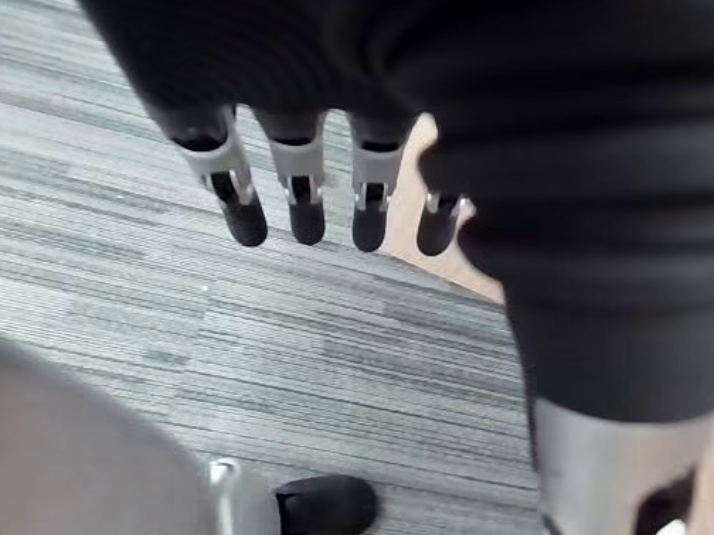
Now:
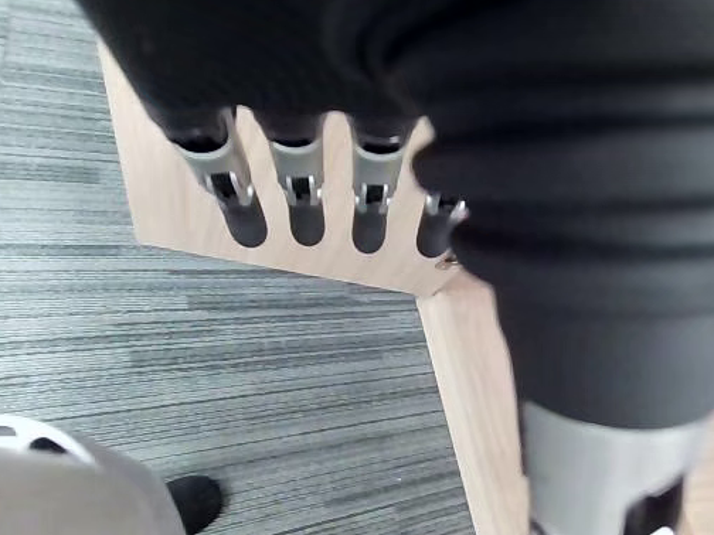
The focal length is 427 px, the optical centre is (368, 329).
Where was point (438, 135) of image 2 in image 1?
on the gripper
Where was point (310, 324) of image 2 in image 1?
[498, 363]
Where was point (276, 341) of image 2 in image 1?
[460, 370]
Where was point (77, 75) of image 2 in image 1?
hidden
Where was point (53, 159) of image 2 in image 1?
hidden
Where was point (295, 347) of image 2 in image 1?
[478, 382]
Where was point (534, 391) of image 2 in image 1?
on the gripper
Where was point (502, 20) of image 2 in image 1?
on the gripper
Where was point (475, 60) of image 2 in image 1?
on the gripper
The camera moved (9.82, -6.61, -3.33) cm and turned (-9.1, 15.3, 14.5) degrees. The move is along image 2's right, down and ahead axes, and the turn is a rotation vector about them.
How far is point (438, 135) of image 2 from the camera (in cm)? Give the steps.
Same point in image 1: it moves with the camera, so can't triangulate
Estimated depth ≈ 5.0 cm
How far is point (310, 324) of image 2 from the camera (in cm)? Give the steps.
Same point in image 1: (498, 363)
Lens distortion: small
With the camera's turn undone = (498, 363) rotated by (9.1, -15.3, -14.5) degrees = (377, 277)
Shift in x = 377 - 310 = 67 px
Pixels from centre = 377 - 368 = 9 px
Depth = (focal length × move right - pixels from centre × move ahead) / shift = (427 × 9.82 - 9 × (-3.33)) / 67 = (4193.14 - (-29.97)) / 67 = 4223.11 / 67 = 63.0 cm
